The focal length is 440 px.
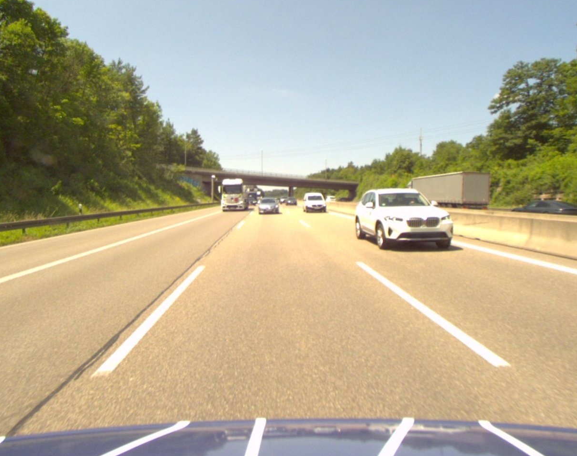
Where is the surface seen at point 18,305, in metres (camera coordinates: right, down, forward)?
(-4.37, 1.24, 6.79)

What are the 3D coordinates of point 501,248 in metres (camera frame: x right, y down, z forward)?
(5.78, 0.53, 12.53)

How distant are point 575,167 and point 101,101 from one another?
5031cm

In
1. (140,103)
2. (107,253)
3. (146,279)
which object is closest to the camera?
(146,279)

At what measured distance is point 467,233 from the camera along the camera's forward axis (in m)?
14.8

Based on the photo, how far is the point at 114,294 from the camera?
761cm

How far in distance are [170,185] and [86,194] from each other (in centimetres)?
3864

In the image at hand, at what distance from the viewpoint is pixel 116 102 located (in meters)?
56.1

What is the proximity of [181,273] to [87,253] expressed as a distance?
5164 millimetres

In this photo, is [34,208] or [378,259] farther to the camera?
[34,208]

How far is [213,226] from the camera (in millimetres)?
23807

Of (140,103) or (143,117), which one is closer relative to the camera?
(140,103)

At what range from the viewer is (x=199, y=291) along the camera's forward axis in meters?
7.76

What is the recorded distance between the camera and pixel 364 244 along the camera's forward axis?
14.4 m

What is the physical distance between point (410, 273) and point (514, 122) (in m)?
80.5

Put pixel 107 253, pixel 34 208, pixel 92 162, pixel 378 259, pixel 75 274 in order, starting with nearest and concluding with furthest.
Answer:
pixel 75 274, pixel 378 259, pixel 107 253, pixel 34 208, pixel 92 162

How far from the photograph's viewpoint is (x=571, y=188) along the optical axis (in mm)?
42327

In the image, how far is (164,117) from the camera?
7179cm

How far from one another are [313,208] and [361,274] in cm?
3156

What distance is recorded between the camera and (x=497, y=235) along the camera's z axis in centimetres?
1315

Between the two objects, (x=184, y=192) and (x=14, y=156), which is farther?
(x=184, y=192)

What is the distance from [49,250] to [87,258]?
2824 mm

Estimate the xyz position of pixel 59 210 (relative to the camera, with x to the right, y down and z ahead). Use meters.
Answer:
(-14.17, -1.07, 25.70)
